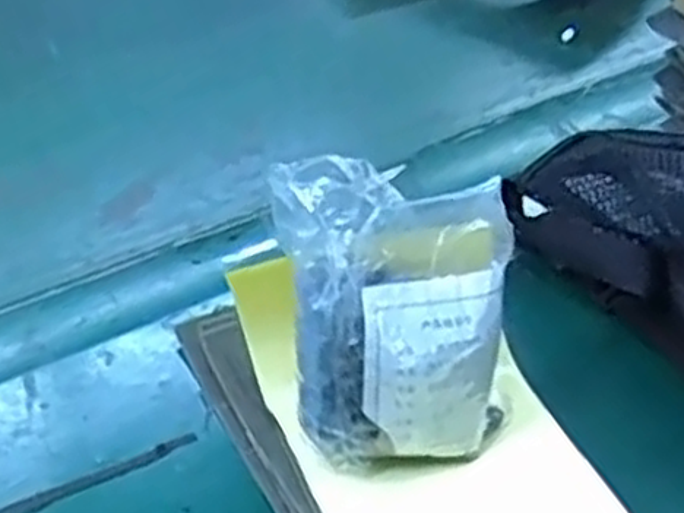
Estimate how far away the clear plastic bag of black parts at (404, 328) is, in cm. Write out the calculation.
Edges: (355, 160), (355, 465)
Real size ≈ 13.3 cm
Size in the image = 465 - 160 = 305 px
Focal length ≈ 1000 px
Distance from the camera = focal length * real size / size in the image = 1000 * 13.3 / 305 = 43.6 cm
